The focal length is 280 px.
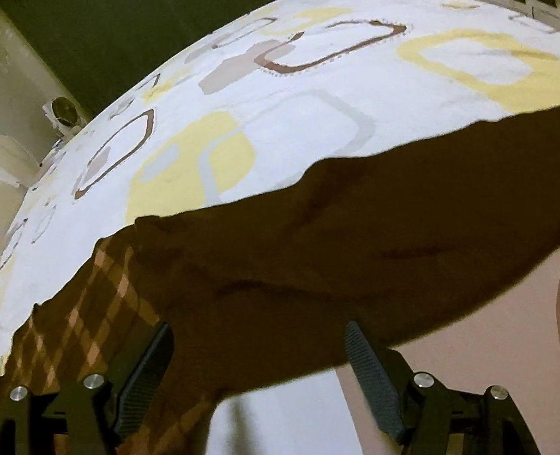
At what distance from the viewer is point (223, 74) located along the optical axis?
0.481 meters

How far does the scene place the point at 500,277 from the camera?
0.108 metres

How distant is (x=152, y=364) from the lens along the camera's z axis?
0.082 metres

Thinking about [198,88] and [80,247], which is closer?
[80,247]

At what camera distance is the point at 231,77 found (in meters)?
0.448

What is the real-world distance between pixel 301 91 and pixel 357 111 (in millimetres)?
97

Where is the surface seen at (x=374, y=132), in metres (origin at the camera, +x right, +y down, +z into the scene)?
(0.075, -0.076, 0.208)

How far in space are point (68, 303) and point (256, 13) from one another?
4.069 ft

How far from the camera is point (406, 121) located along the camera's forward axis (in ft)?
0.659

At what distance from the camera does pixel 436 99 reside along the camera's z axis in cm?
20.2

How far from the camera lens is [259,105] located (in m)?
0.322

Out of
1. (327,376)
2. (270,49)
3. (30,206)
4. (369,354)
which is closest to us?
(369,354)

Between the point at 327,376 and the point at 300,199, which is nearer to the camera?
the point at 327,376

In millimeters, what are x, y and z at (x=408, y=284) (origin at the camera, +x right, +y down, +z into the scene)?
(63, 26, 127)

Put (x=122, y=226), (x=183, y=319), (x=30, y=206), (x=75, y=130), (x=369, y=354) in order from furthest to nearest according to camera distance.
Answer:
1. (x=75, y=130)
2. (x=30, y=206)
3. (x=122, y=226)
4. (x=183, y=319)
5. (x=369, y=354)

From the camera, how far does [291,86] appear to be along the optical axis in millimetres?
320

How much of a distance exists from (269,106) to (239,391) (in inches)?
11.34

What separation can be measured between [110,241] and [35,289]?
0.258 m

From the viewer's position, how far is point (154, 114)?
0.534 m

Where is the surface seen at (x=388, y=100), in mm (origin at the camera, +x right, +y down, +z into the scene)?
(99, -116, 226)

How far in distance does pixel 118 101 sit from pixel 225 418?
1.349 metres

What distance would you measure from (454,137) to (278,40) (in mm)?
480

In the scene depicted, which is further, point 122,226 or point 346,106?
point 122,226
